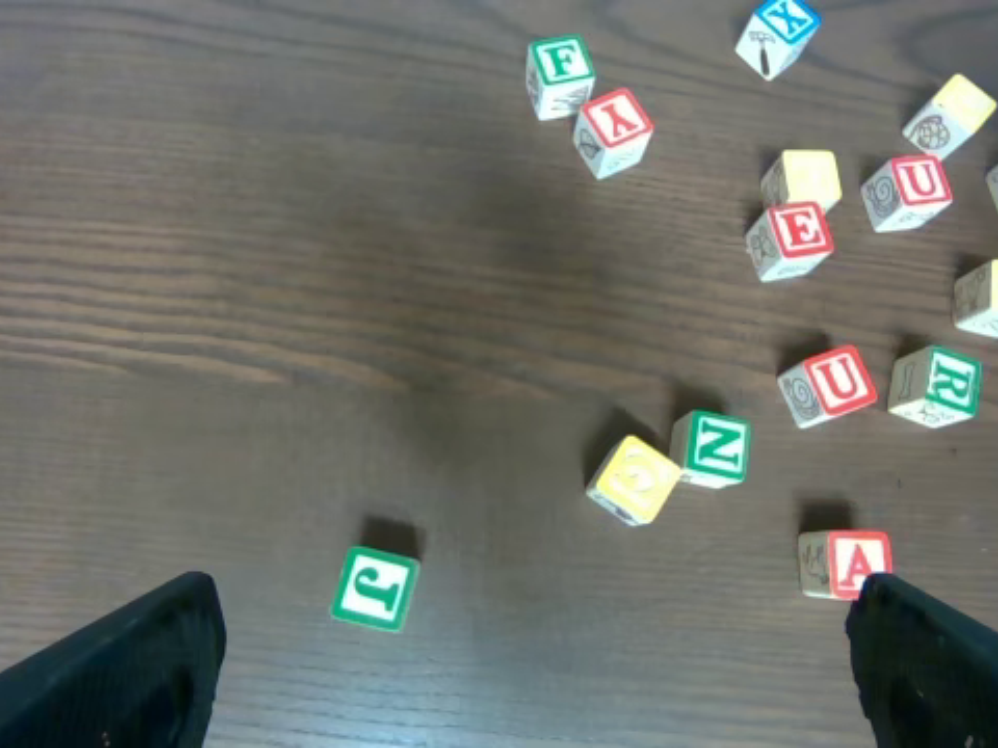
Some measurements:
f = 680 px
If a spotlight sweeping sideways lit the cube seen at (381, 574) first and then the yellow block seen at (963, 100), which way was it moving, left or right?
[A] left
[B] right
B
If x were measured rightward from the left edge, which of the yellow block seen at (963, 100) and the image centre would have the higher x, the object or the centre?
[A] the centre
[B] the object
B
